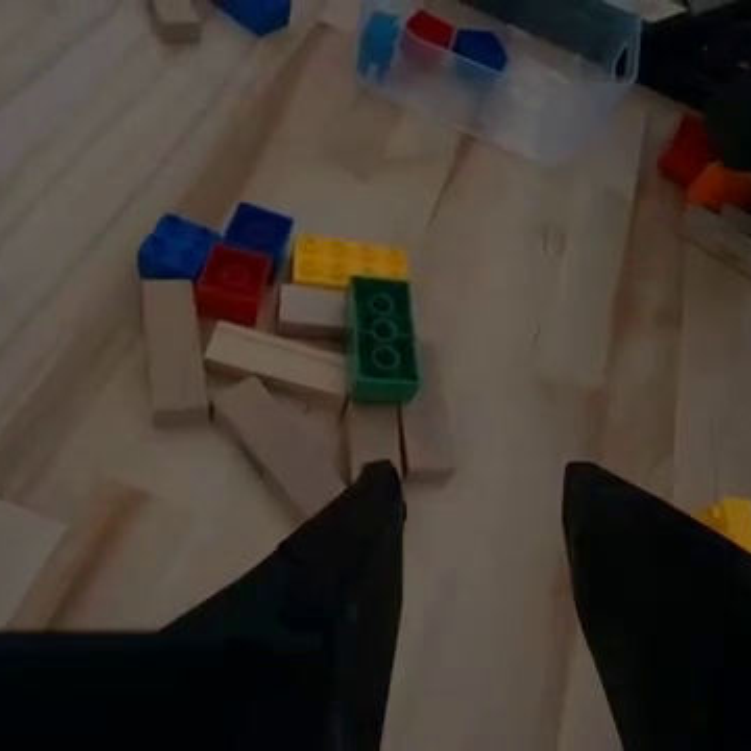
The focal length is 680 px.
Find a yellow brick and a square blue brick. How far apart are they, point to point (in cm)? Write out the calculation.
Yellow brick: at (332, 259), depth ≈ 37.7 cm
Square blue brick: at (170, 257), depth ≈ 34.7 cm
Gap across the image ≈ 8.0 cm
Depth gap = 37.7 − 34.7 = 3.0 cm
Distance = √(gap across the image² + depth gap²) = √(8.0² + 3.0²) = 8.5 cm
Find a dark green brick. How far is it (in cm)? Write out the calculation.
Location: (384, 366)
Opposite edges: (350, 341), (414, 338)
Size in pixels = √((414 − 350)² + (341 − 338)²) = 64 px
Real size ≈ 3.3 cm
Distance from the camera = focal length × real size / size in pixels = 680 × 3.3 / 64 = 35.1 cm
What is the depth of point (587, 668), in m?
0.319
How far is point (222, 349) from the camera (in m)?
0.334
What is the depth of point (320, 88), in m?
0.480
